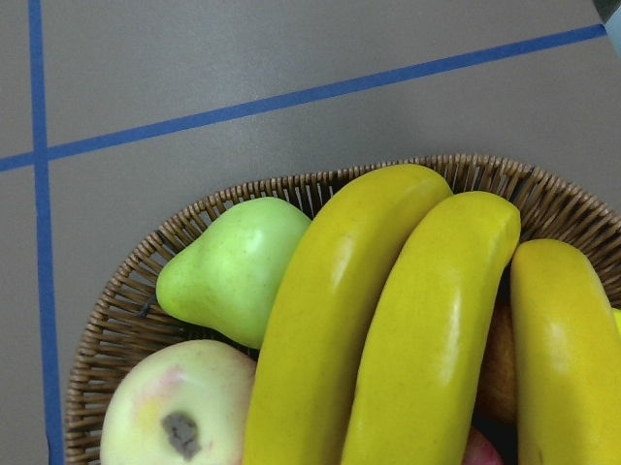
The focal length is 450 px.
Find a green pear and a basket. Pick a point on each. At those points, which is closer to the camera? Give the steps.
Green pear: pixel (218, 285), depth: about 20.1 cm
Basket: pixel (557, 208), depth: about 23.7 cm
Compare the depths: 20.1 < 23.7
Closer: green pear
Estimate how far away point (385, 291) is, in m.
0.166
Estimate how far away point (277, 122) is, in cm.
30.4
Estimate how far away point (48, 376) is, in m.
0.271
